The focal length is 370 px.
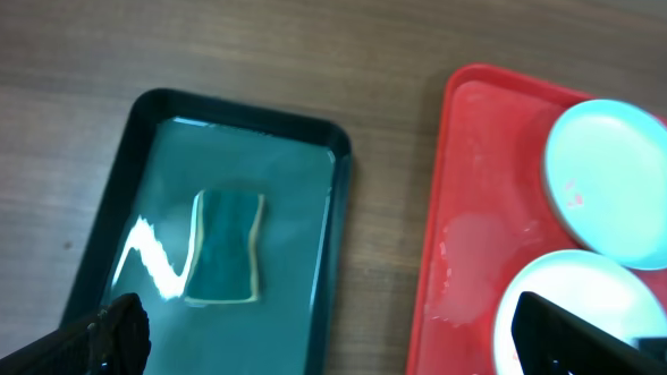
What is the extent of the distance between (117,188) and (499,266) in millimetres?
344

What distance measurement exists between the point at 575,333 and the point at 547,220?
0.346 metres

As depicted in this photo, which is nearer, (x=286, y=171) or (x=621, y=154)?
(x=286, y=171)

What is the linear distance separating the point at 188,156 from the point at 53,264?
5.33 inches

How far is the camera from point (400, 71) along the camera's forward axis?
396 mm

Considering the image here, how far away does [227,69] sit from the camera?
36.3 cm

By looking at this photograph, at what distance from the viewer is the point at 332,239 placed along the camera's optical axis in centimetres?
31.6

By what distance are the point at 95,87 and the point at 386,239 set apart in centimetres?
30.5

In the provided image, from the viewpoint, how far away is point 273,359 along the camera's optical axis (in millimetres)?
299

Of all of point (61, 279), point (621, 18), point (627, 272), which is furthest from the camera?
point (621, 18)

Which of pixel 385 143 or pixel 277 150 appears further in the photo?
pixel 385 143

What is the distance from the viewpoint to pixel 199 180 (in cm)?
32.6

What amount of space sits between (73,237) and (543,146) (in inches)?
18.10

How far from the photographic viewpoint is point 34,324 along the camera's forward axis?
10.95 inches

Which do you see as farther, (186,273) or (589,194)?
(589,194)

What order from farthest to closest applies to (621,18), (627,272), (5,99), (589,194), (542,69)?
(621,18) → (542,69) → (589,194) → (627,272) → (5,99)

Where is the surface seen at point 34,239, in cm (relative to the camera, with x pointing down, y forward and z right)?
(4.2, 29.3, -24.2)

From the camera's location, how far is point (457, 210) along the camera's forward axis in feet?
1.183

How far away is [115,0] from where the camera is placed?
0.364 meters

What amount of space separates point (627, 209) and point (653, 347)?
13.8cm

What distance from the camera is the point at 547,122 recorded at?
406 mm

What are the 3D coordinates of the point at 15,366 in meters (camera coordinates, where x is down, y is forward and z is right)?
(0.030, 0.060, -0.053)

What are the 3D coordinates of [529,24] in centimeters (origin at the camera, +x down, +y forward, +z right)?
(-19.9, 44.5, 23.9)
